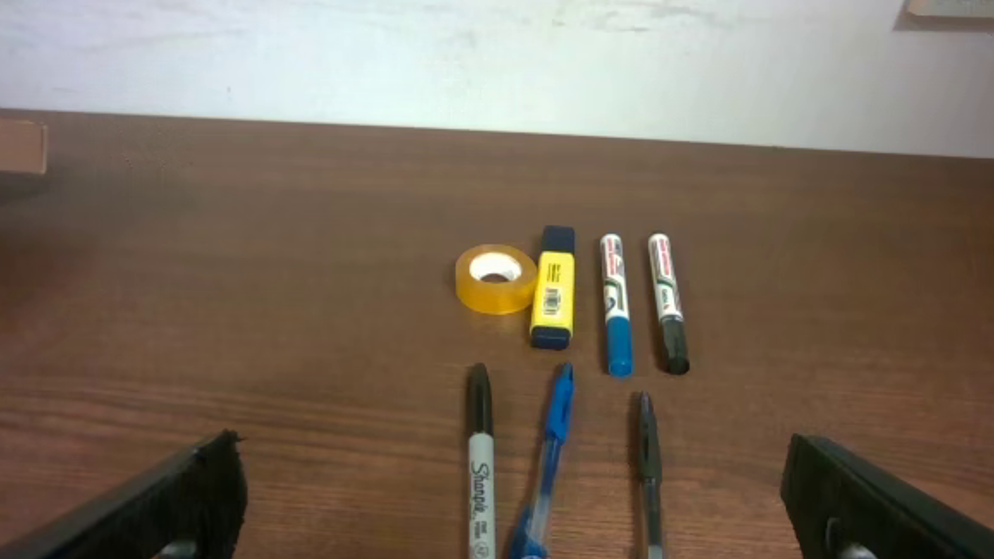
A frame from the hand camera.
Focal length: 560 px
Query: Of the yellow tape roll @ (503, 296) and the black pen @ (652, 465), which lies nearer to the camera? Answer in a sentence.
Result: Of the yellow tape roll @ (503, 296) and the black pen @ (652, 465), the lower depth value goes to the black pen.
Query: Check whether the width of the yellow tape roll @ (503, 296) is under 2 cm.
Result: No.
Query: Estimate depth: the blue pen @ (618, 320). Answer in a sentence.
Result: From the viewpoint of this photo, the blue pen @ (618, 320) is 34.8 cm away.
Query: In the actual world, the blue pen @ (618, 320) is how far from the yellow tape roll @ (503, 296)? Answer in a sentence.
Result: The straight-line distance between the blue pen @ (618, 320) and the yellow tape roll @ (503, 296) is 7.6 cm.
